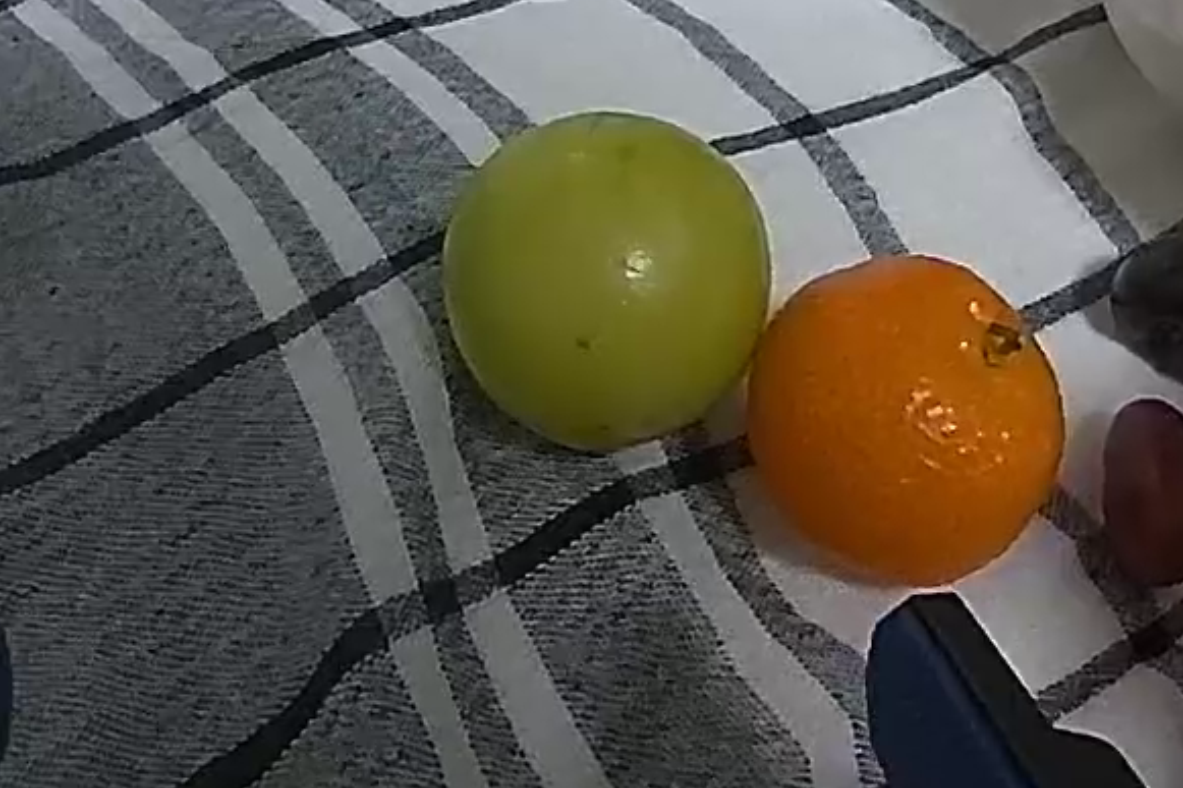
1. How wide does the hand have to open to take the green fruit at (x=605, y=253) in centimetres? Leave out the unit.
4.6
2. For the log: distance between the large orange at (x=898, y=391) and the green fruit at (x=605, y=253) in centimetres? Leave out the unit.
4.3
